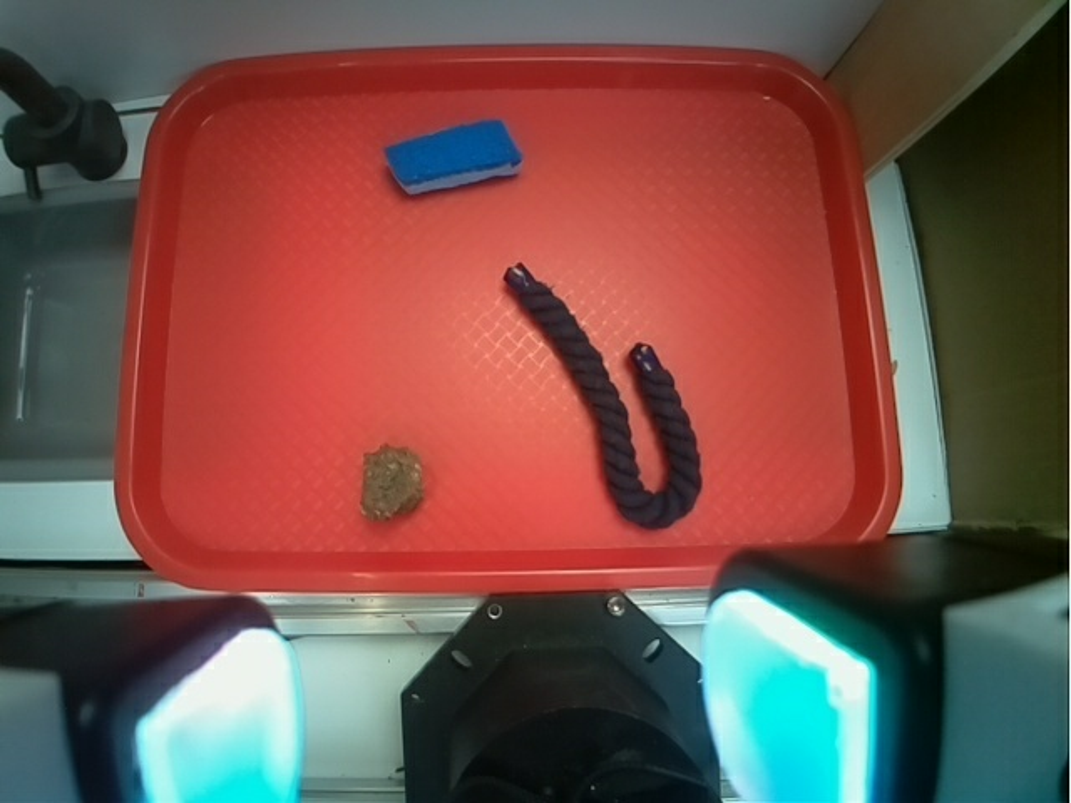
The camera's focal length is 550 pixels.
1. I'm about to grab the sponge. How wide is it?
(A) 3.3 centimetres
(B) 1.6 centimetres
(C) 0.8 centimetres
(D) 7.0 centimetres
A
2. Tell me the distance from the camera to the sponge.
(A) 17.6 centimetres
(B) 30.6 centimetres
B
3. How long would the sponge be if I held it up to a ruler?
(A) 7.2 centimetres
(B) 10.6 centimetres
A
